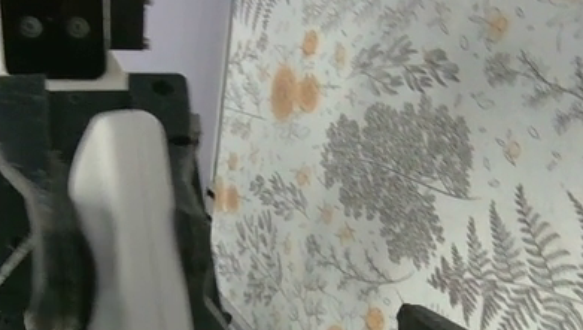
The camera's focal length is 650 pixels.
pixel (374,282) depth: 44.9 cm
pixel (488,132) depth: 36.5 cm
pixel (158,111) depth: 22.1 cm
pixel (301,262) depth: 53.2 cm
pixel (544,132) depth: 33.4 cm
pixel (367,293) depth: 45.5 cm
